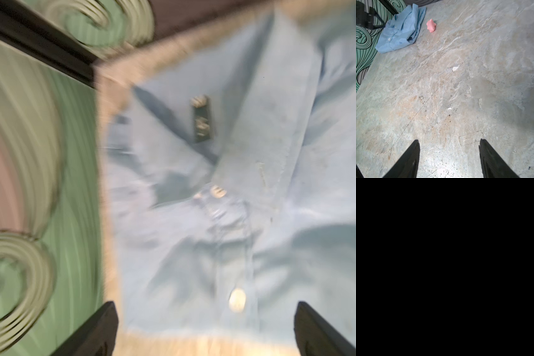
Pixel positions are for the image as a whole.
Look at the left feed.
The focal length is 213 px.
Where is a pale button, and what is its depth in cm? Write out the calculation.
Pixel: (237, 298)
Edges: (235, 312), (239, 288)
Span in pixels = √((239 − 235)² + (312 − 288)²) = 24 px
True span ≈ 1.7 cm
Depth = focal length × true span ÷ span in pixels = 213 × 1.7 ÷ 24 = 15.1 cm
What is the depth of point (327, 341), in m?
0.07
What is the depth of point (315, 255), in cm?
14.6
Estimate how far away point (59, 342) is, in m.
0.27
